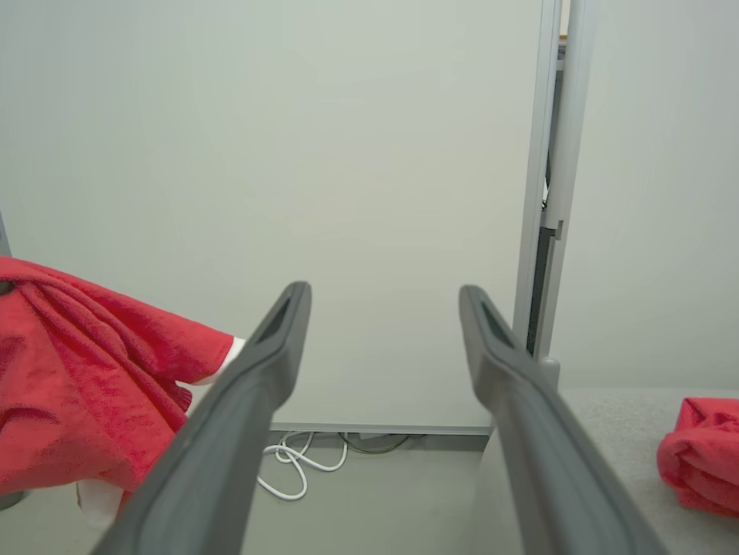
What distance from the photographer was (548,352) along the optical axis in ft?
2.286

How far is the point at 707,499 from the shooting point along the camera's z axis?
24.1 cm

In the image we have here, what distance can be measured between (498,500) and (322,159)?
53.1 centimetres

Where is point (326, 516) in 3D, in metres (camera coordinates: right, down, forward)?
(-0.079, 0.427, 0.674)

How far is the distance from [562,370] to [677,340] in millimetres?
216

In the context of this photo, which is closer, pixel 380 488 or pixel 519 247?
pixel 519 247

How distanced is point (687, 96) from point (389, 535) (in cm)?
85.4

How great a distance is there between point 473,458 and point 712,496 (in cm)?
60.5

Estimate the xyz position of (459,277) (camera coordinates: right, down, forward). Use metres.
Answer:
(0.159, 0.001, 0.665)

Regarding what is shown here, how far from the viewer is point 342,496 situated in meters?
0.713

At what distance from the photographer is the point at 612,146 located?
0.569m

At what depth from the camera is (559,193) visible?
0.605 m

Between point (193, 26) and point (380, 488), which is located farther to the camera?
point (380, 488)

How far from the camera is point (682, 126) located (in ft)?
1.792

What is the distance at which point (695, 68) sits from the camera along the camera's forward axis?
51.9 cm

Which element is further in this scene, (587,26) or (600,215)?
(600,215)

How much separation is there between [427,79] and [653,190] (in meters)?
0.410

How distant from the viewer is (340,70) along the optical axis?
57.8 cm

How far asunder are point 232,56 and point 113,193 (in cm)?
32.1

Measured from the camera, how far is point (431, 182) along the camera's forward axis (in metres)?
0.619

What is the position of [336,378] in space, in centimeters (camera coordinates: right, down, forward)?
(-6.6, 20.1, 75.3)
